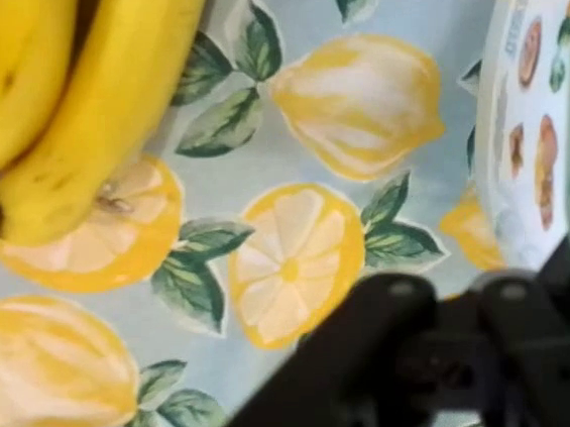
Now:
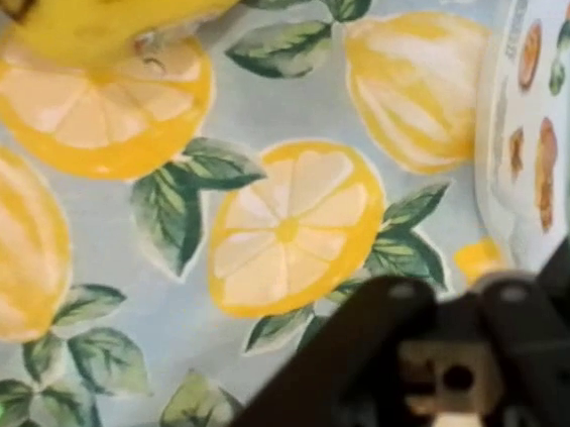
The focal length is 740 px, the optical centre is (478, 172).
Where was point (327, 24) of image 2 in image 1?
[252, 88]
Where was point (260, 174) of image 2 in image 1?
[249, 229]
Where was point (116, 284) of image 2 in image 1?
[174, 356]
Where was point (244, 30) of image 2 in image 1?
[183, 127]
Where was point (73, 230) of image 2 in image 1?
[120, 333]
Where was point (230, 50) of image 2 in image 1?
[178, 149]
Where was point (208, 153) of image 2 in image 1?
[199, 232]
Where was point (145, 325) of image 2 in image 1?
[210, 378]
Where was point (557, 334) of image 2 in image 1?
on the gripper
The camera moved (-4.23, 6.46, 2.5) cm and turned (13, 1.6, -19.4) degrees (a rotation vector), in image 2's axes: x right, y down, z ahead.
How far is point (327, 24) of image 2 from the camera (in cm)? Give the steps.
Match in image 1: (252, 88)
Lens distortion: small
With the camera's turn undone = (252, 88) rotated by (-13, -1.6, 19.4) degrees = (245, 180)
Disparity in y = 180 − 24 = 156 px
Pixels from centre = 180 − 172 = 8 px
Depth = (focal length × move down − pixels from centre × move ahead) / disparity = (740 × 6.46 − 8 × 2.5) / 156 = (4780.4 − 20) / 156 = 4760.4 / 156 = 30.5 cm
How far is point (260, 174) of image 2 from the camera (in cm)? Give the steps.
Match in image 1: (249, 229)
Lens distortion: small
With the camera's turn undone = (249, 229) rotated by (-13, -1.6, 19.4) degrees = (184, 314)
Disparity in y = 314 − 174 = 140 px
Pixels from centre = 314 − 172 = 142 px
Depth = (focal length × move down − pixels from centre × move ahead) / disparity = (740 × 6.46 − 142 × 2.5) / 140 = (4780.4 − 355) / 140 = 4425.4 / 140 = 31.6 cm
